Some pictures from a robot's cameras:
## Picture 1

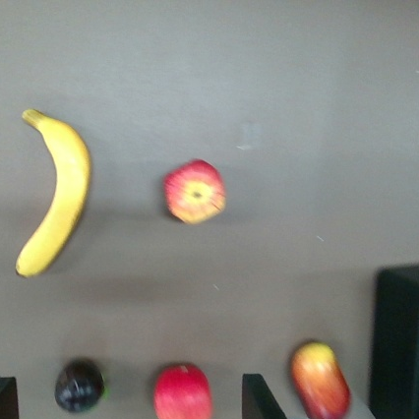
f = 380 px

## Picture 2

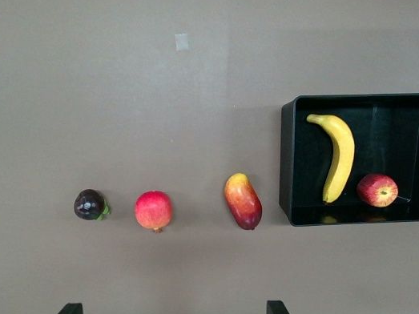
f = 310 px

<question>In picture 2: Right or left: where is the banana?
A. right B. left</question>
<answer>A</answer>
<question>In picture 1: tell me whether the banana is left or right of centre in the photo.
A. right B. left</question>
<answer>B</answer>
